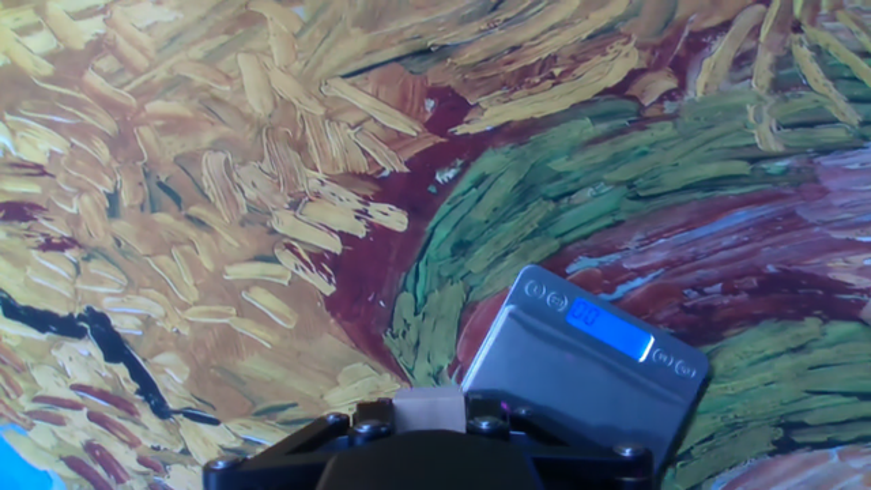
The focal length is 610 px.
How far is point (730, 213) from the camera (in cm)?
32.6
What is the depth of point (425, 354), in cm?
32.4
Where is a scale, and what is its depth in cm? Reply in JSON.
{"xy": [573, 360], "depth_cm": 31.0}
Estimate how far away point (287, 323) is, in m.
0.327
